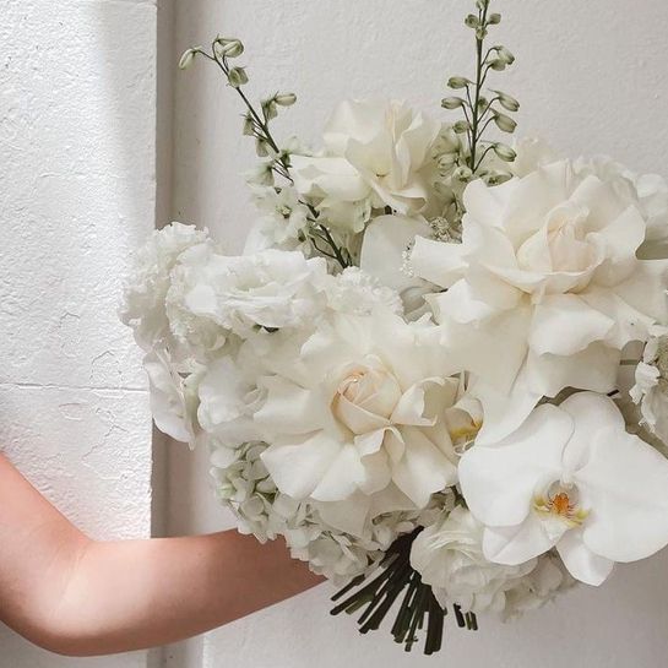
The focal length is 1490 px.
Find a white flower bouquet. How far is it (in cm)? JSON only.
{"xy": [497, 362], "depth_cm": 70.4}
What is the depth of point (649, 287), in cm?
71.6
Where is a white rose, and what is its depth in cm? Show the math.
Pixel: (543, 286)
Opposite edges: (487, 433), (612, 180)
Apparent span = √((612 - 487)² + (433 - 180)²) = 282 px
Actual span ≈ 13.3 cm
Depth = focal length · actual span / apparent span = 1490 · 13.3 / 282 = 70.3 cm
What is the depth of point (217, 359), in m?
0.718
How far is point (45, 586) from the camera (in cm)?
92.5
